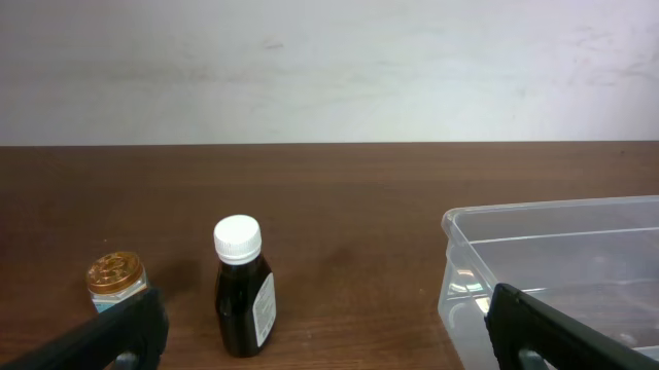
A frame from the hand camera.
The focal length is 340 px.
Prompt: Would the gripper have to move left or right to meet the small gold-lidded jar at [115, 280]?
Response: left

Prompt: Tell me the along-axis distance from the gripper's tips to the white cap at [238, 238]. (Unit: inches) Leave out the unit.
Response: 4.1

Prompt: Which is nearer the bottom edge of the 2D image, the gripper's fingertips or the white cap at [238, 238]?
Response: the gripper's fingertips

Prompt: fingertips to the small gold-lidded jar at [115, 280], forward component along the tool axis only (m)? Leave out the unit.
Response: 0.126

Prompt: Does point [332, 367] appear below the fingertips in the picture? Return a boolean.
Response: true

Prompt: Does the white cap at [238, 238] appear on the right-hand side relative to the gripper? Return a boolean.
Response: false

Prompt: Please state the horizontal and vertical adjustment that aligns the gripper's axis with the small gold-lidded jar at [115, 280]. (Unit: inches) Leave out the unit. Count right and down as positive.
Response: [-6.5, 4.2]

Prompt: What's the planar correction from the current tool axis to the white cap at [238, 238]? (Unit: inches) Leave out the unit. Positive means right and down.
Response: [-2.3, 2.0]

